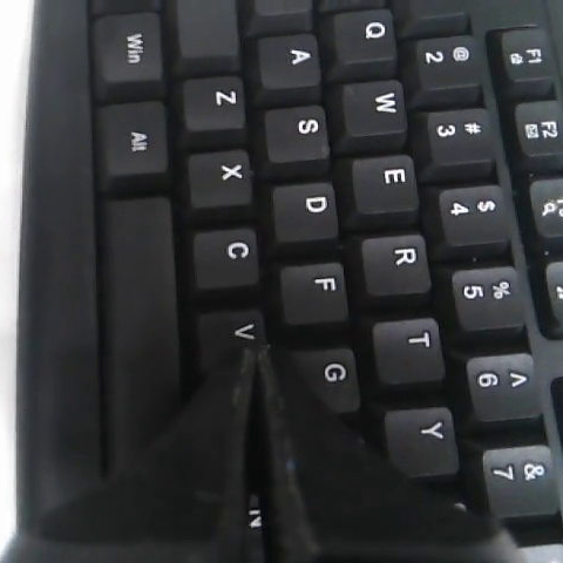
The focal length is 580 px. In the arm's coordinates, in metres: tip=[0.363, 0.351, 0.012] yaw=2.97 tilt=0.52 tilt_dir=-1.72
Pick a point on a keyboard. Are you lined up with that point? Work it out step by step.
Keyboard: at (372, 188)
Where the gripper would land: (254, 417)
Offset right in the image ≈ 0.026 m
Offset up in the image ≈ 0.052 m
Image right, in the arm's axes = (cos(yaw), sin(yaw)) = (cos(2.97), sin(2.97)) = (-0.985, 0.171)
Image up, in the arm's axes = (-sin(yaw), cos(yaw)) = (-0.171, -0.985)
Move = offset right × image right + offset up × image up = 0.026 × (-0.985, 0.171) + 0.052 × (-0.171, -0.985) = (-0.035, -0.047) m
New position = tip + move = (0.363, 0.351) + (-0.035, -0.047) = (0.328, 0.304) m
Length of the move = √((-0.035)² + (-0.047)²) = 0.059 m
Lined up (within 0.02 m)? 0.059 ≥ 0.02, so no
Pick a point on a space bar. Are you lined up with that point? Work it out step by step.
Space bar: at (137, 269)
Where the gripper would land: (254, 417)
Offset right in the image ≈ -0.027 m
Offset up in the image ≈ 0.032 m
Image right, in the arm's axes = (cos(yaw), sin(yaw)) = (cos(2.97), sin(2.97)) = (-0.985, 0.171)
Image up, in the arm's axes = (-sin(yaw), cos(yaw)) = (-0.171, -0.985)
Move = offset right × image right + offset up × image up = -0.027 × (-0.985, 0.171) + 0.032 × (-0.171, -0.985) = (0.021, -0.036) m
New position = tip + move = (0.363, 0.351) + (0.021, -0.036) = (0.384, 0.315) m
Length of the move = √(0.021² + (-0.036)²) = 0.042 m
Lined up (within 0.02 m)? 0.042 ≥ 0.02, so no
